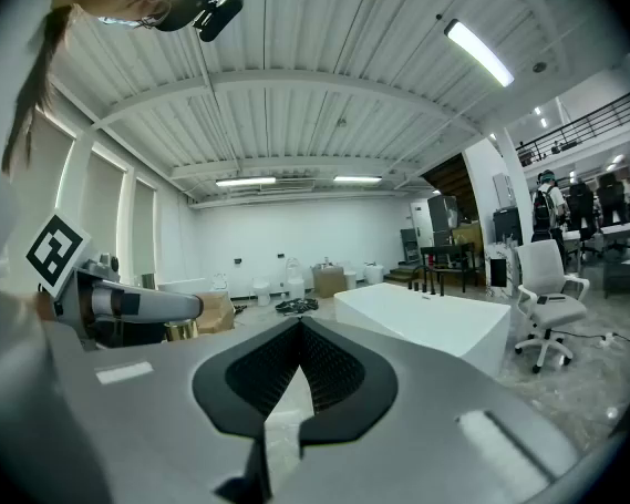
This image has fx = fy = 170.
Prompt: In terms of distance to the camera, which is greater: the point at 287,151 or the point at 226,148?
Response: the point at 287,151

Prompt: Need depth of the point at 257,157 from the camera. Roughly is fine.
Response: ~2.6 meters

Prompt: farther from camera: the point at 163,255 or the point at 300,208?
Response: the point at 300,208

